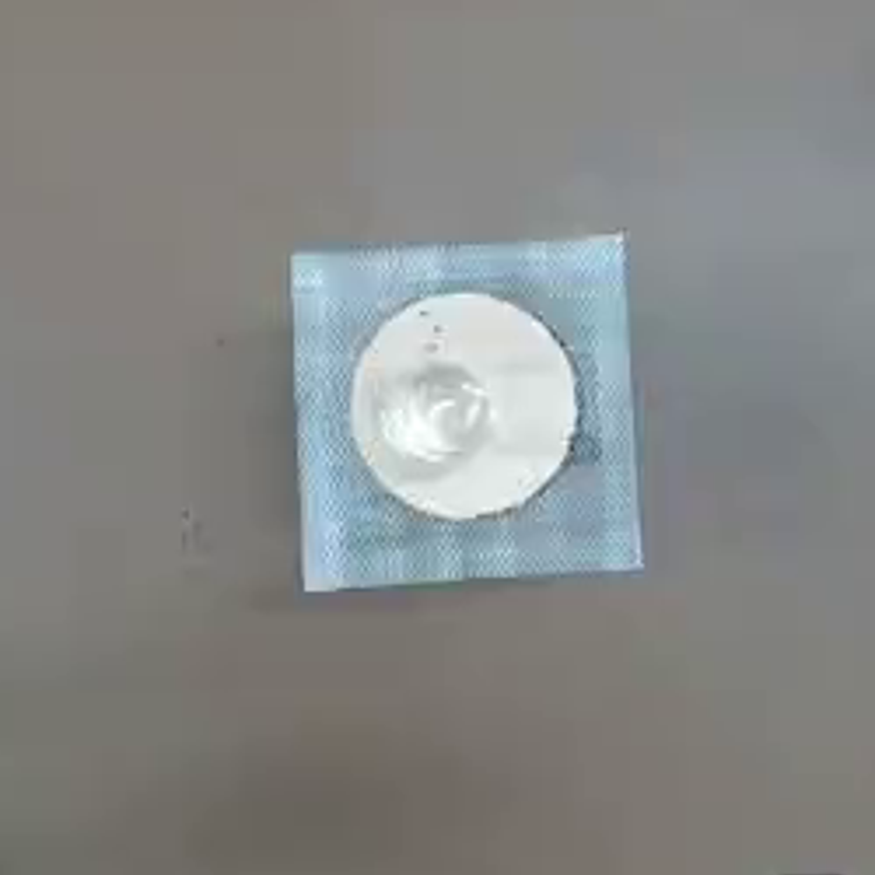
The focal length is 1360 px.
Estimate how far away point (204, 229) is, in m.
0.634
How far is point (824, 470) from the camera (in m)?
0.622
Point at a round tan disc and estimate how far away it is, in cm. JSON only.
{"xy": [467, 390], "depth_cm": 49.9}
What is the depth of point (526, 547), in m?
0.506
